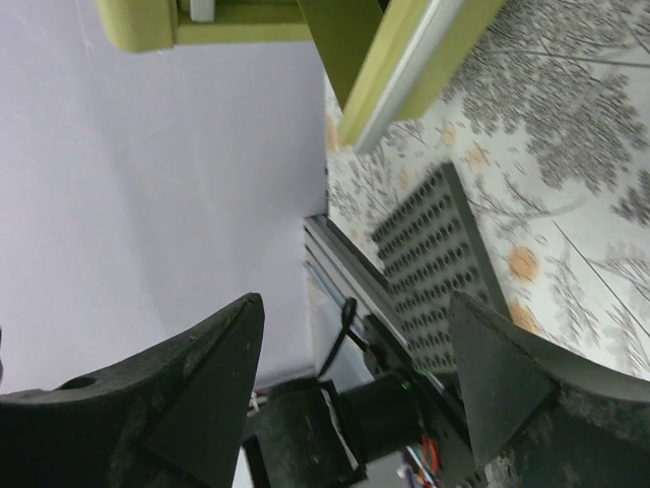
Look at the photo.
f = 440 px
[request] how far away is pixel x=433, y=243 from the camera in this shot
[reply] 29.4 centimetres
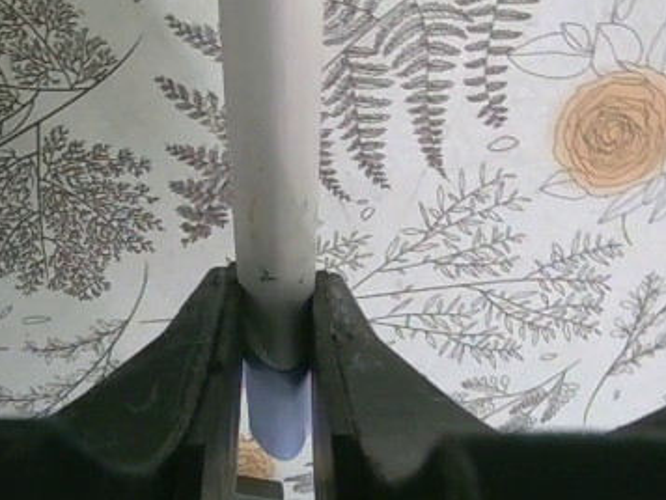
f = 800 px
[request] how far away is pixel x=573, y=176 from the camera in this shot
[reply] 25.6 centimetres
